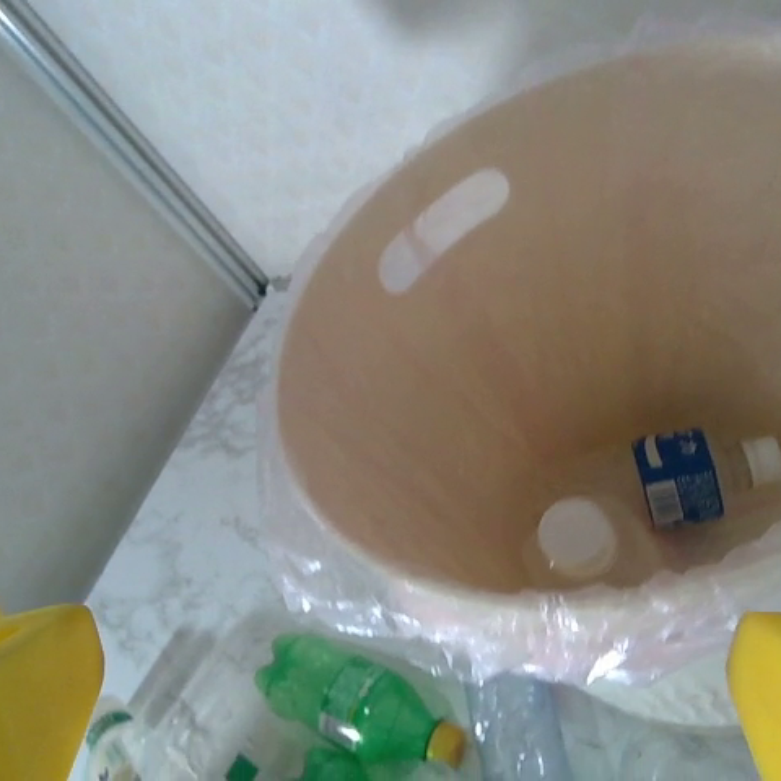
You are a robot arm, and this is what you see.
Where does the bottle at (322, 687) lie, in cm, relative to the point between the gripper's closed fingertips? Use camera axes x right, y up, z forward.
(-6.3, -17.0, 35.7)
